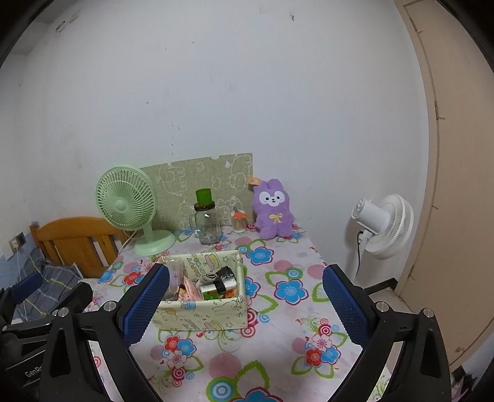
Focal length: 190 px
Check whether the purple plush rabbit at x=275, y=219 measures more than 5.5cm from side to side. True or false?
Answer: True.
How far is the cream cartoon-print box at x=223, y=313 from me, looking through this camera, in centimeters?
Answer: 29.4cm.
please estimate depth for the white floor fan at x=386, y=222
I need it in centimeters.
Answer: 60.4cm.
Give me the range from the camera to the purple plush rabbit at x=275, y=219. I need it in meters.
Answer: 0.626m.
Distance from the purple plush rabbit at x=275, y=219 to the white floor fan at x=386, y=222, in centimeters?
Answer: 46.4cm.
